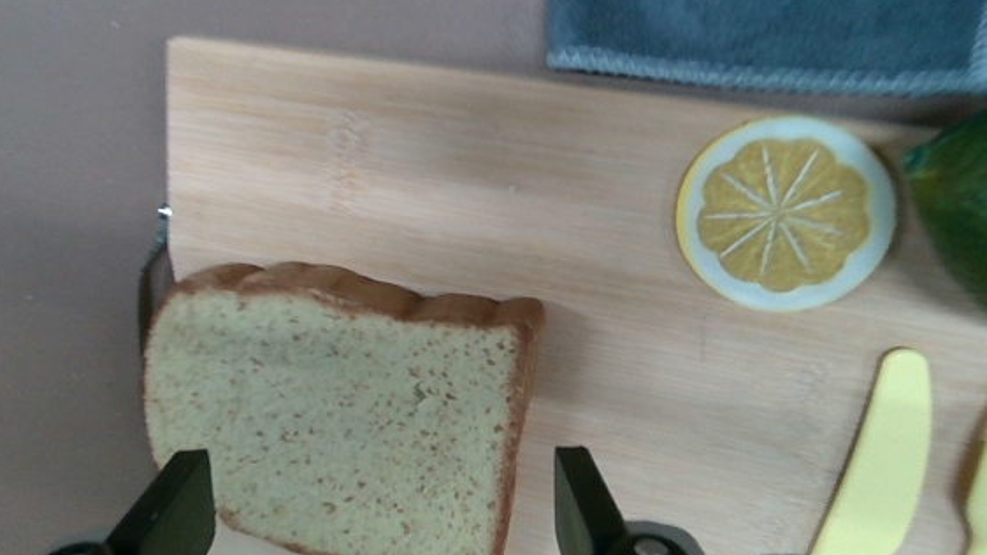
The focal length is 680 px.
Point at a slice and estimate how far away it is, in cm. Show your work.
Position in the image: (357, 404)
Opposite edges: (144, 394), (515, 455)
Apparent size = sqrt((515 - 144)^2 + (455 - 394)^2) = 376 px
Actual size ≈ 14.1 cm
Depth = focal length * actual size / apparent size = 680 * 14.1 / 376 = 25.5 cm
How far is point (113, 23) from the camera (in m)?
0.252
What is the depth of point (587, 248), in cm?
21.9
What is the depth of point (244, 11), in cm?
23.8
